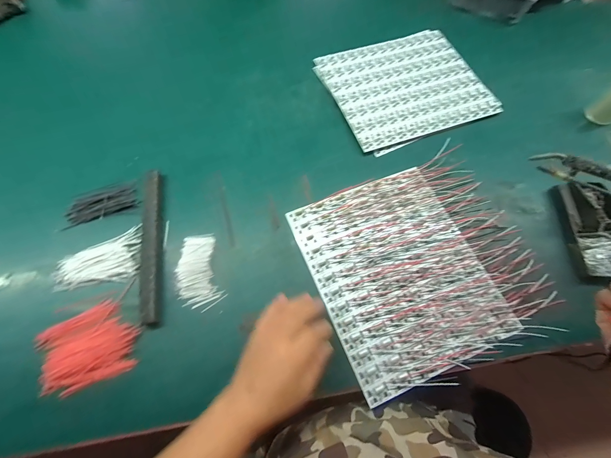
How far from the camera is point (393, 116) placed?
0.544m

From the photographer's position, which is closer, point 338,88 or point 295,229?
point 295,229

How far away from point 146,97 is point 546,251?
0.895 metres

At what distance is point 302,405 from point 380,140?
42.8 cm

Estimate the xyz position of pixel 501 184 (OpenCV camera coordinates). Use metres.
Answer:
(0.342, -0.077, 0.515)

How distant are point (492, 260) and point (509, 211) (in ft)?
0.345

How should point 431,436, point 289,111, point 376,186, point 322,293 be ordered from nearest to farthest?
point 431,436 → point 322,293 → point 376,186 → point 289,111

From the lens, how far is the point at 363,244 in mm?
453

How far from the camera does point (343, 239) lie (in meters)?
0.454

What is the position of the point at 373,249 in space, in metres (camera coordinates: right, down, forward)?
(0.104, 0.031, 0.451)

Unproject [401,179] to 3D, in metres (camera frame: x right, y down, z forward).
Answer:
(0.163, -0.085, 0.500)

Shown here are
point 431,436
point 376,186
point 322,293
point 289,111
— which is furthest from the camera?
point 289,111

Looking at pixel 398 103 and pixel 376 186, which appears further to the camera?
pixel 398 103

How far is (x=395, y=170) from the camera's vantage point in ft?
1.775

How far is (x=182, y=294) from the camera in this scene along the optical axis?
1.347ft

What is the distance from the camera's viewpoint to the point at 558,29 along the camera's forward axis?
0.692m

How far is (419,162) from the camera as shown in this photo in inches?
21.23

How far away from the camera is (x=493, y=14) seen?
696mm

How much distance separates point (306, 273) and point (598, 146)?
2.035 feet

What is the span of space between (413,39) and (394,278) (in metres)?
0.533

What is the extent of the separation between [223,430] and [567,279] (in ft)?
1.731

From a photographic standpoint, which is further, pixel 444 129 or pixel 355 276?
pixel 444 129

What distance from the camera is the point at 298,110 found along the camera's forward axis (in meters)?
0.556
